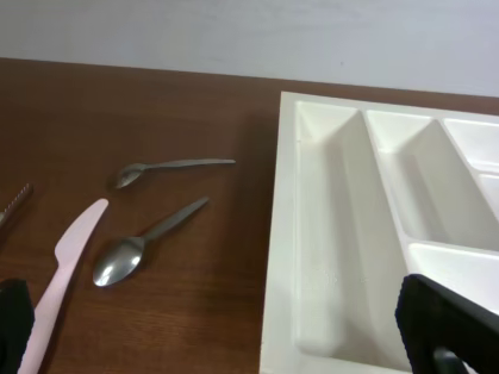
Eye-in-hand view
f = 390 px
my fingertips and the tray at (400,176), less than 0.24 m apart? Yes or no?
no

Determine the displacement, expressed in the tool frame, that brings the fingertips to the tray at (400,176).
right by 0.197 m, down by 0.127 m, forward by 0.295 m

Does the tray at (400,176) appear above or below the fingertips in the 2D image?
above

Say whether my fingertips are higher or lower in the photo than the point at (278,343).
higher

